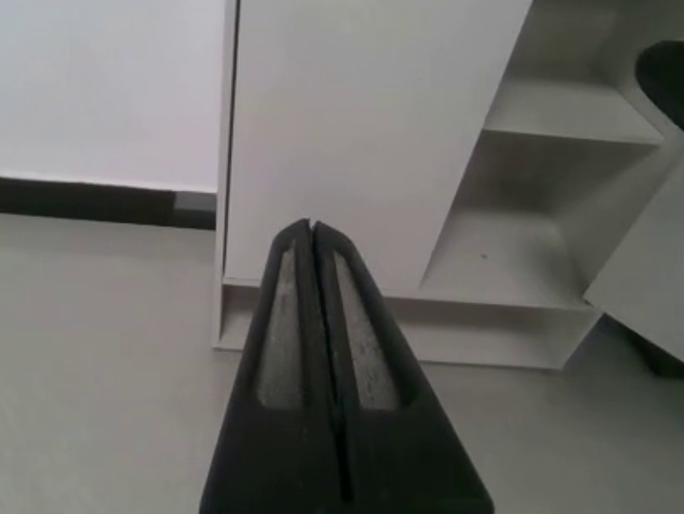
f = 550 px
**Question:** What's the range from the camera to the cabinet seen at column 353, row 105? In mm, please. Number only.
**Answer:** 443

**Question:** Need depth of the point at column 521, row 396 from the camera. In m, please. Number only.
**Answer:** 0.695

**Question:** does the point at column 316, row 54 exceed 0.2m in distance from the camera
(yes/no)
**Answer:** yes

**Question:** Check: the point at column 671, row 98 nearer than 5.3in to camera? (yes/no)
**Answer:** no

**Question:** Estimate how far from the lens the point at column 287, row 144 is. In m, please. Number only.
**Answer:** 0.456

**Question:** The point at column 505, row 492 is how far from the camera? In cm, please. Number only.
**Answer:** 59.9

